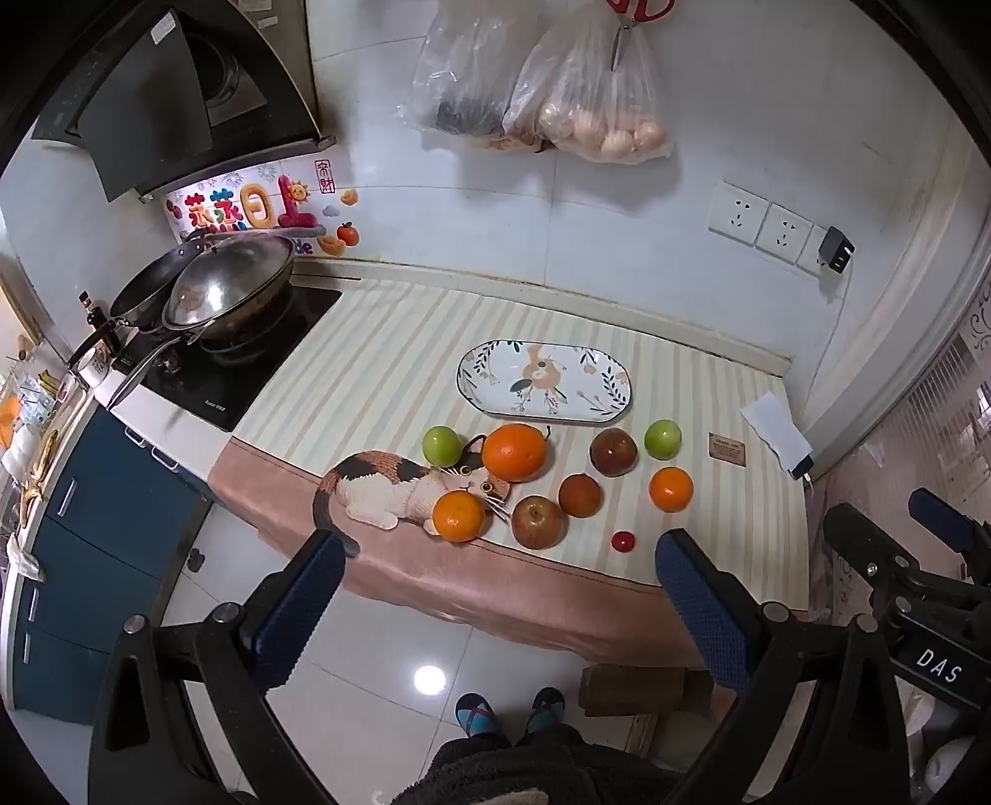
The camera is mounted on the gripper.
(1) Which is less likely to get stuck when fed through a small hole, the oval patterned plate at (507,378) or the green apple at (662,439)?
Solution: The green apple.
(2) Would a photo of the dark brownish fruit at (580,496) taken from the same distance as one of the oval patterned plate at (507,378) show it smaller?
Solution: Yes.
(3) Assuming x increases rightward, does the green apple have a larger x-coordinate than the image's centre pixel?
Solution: Yes.
